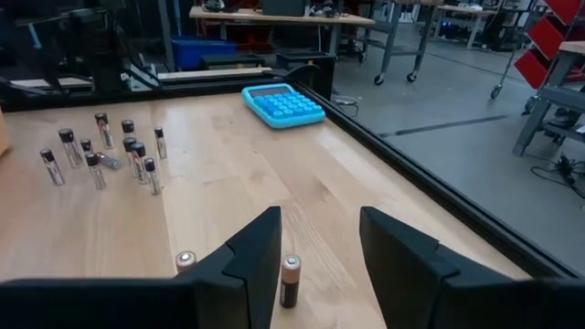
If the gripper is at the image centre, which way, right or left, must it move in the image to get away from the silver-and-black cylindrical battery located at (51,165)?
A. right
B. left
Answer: A
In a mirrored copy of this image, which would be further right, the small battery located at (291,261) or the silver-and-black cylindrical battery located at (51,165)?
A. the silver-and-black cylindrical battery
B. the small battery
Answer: A
